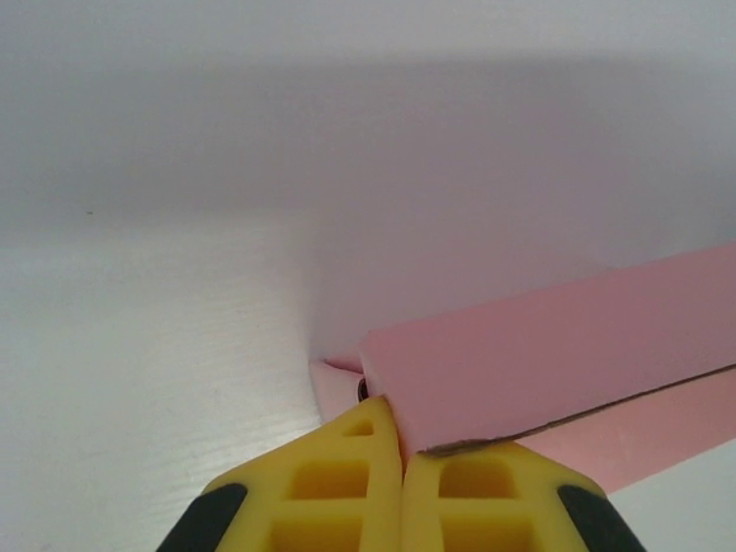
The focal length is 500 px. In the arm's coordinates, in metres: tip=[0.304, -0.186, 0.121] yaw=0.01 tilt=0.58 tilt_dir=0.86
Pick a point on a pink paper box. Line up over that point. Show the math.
Pink paper box: pixel (595, 350)
Spot straight below the gripper: (301, 328)
Offset right in the picture ≈ 0.030 m
Offset up in the picture ≈ 0.016 m (as if seen from straight overhead; perspective puts the point's pixel below the landing spot)
Picture right, in the arm's axes = (cos(yaw), sin(yaw)) = (cos(0.01), sin(0.01)) = (1.000, 0.010)
Picture up, in the arm's axes = (-sin(yaw), cos(yaw)) = (-0.010, 1.000)
Move = offset right × picture right + offset up × picture up = 0.030 × (1.000, 0.010) + 0.016 × (-0.010, 1.000) = (0.030, 0.016) m
Target = tip + move = (0.304, -0.186) + (0.030, 0.016) = (0.334, -0.170) m
Length of the move = √(0.030² + 0.016²) = 0.034 m
Lined up already (within 0.02 m)? 0.034 ≥ 0.02, so no
